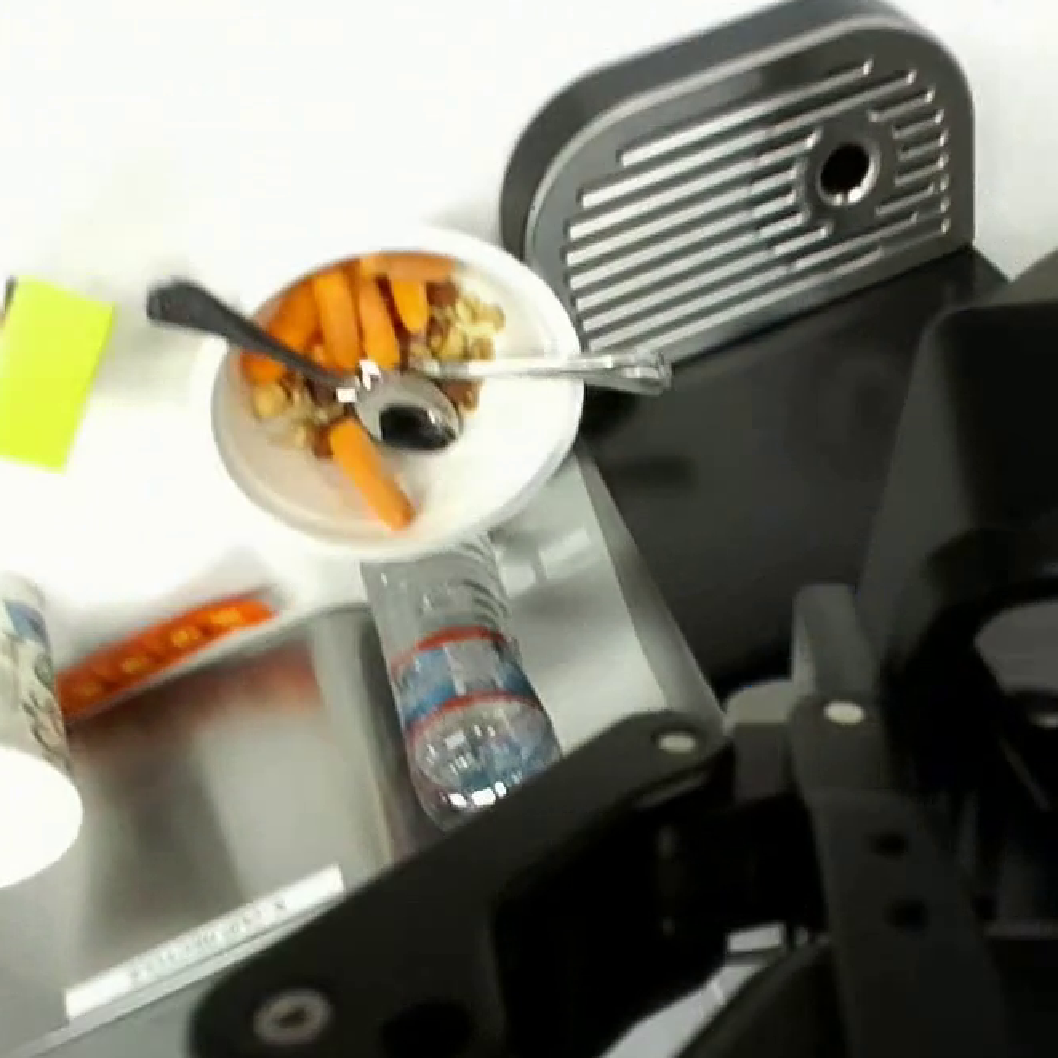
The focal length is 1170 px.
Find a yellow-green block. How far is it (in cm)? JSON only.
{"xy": [55, 322], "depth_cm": 39.7}
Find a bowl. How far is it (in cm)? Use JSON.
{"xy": [476, 482], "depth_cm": 54.2}
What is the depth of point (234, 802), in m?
0.532
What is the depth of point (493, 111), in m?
0.462
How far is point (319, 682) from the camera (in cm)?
57.1
